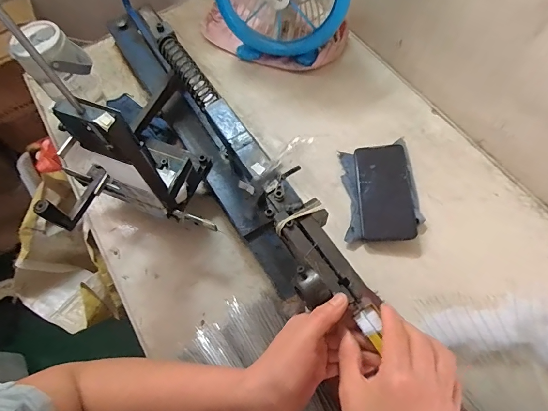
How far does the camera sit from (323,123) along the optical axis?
63.3 centimetres

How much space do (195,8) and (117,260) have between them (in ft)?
1.840

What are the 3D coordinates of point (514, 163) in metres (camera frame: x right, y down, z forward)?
(0.375, -0.064, 0.561)

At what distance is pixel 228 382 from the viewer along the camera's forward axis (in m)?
0.296

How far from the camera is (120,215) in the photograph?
56.1 centimetres

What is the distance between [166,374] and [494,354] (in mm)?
398

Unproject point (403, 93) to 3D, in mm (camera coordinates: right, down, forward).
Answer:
(235, -202, 647)

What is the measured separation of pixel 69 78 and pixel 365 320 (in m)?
0.572

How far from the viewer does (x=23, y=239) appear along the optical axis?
0.579m

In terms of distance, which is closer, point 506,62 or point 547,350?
point 547,350

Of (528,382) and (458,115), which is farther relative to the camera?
(458,115)

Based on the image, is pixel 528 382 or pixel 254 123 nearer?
pixel 528 382

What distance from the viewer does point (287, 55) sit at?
66.9 centimetres

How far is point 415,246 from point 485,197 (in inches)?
5.72

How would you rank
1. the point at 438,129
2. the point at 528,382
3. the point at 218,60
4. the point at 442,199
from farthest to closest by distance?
the point at 218,60 > the point at 438,129 > the point at 442,199 > the point at 528,382

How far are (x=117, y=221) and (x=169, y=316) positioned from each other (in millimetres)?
186

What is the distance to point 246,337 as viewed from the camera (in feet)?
1.473

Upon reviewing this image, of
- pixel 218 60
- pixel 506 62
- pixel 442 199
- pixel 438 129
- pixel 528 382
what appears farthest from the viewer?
pixel 218 60

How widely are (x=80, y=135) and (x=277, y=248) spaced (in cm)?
27.5

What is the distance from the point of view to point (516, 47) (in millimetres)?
471

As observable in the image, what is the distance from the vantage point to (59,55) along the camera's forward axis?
1.749ft

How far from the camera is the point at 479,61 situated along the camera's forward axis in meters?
0.524

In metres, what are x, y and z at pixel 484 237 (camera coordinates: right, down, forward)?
(0.313, 0.048, 0.528)
